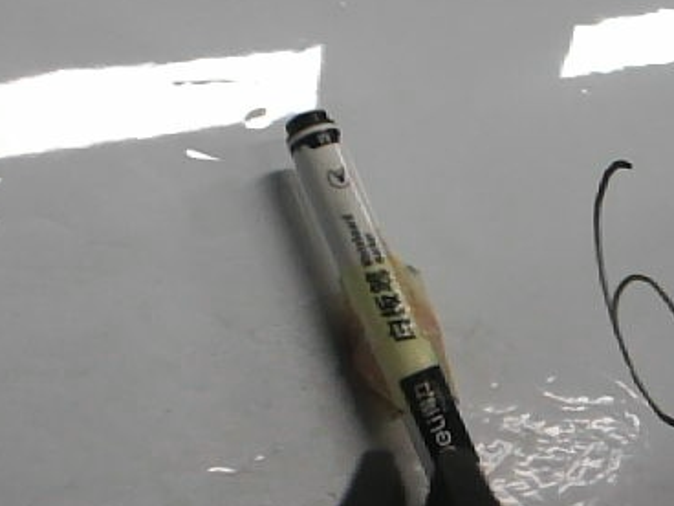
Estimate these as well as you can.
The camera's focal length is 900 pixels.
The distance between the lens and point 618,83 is 33 centimetres.
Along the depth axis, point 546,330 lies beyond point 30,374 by 6 centimetres.
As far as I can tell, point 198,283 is 25 centimetres from the camera.
